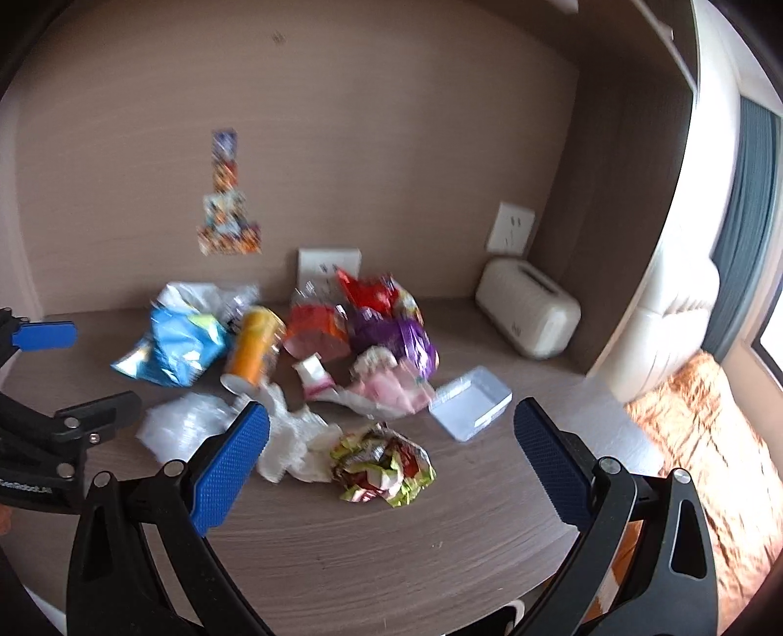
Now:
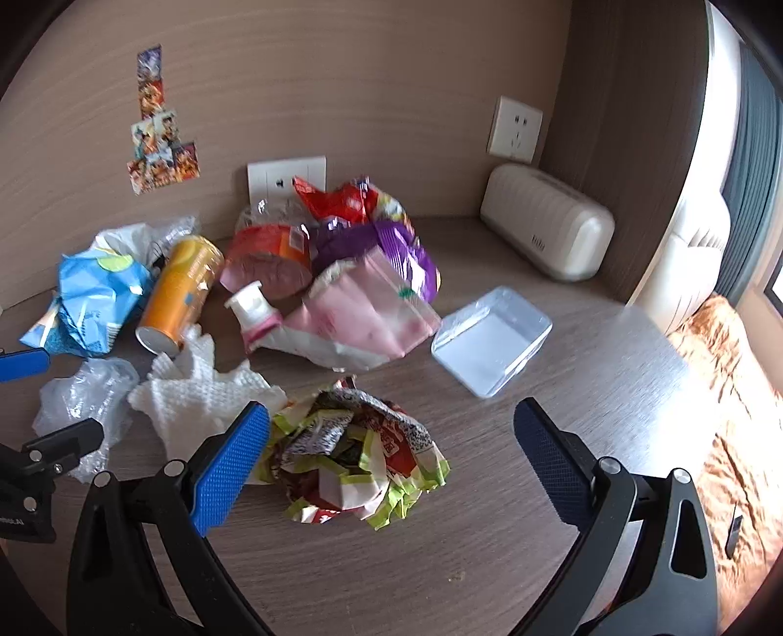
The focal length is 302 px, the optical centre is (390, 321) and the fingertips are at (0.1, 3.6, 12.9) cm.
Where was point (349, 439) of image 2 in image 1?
[385, 454]
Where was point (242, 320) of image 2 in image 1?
[305, 378]
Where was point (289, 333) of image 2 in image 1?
[349, 394]
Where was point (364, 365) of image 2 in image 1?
[391, 416]
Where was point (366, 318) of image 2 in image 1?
[395, 390]
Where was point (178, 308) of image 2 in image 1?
[257, 364]
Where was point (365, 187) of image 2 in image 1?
[391, 286]
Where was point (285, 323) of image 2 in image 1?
[343, 387]
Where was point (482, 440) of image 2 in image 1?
[457, 465]
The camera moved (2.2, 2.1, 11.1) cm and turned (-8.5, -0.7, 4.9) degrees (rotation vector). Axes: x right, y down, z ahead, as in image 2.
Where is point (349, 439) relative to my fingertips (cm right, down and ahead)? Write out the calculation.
Match in image 1: (385, 454)
Lens distortion: small
Corrected for the turn = (385, 454) rotated by (8.5, 0.7, -4.9) degrees = (398, 403)
Parallax in x = 398 - 349 = 49 px
Pixels from centre = 398 - 390 = 8 px
Depth = (focal length * move right - pixels from centre * move ahead) / parallax = (302 * 2.2 - 8 * 11.1) / 49 = (664.4 - 88.8) / 49 = 575.6 / 49 = 11.7 cm
Right of the camera ~ -1.7 cm
Down from the camera ~ 4.9 cm
Offset = (right, down, depth) - fingertips = (-1.7, 4.9, 11.7) - (0.1, 3.6, 12.9) = (-1.8, 1.3, -1.2) cm
Between the fingers? yes
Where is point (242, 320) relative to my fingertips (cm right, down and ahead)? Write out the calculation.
Match in image 1: (305, 378)
Lens distortion: too large to triangulate
Depth by eye ~ 18.4 cm
Right of the camera ~ -9.8 cm
Down from the camera ~ -0.1 cm
Offset = (right, down, depth) - fingertips = (-9.8, -0.1, 18.4) - (0.1, 3.6, 12.9) = (-9.9, -3.7, 5.5) cm
Between the fingers? no
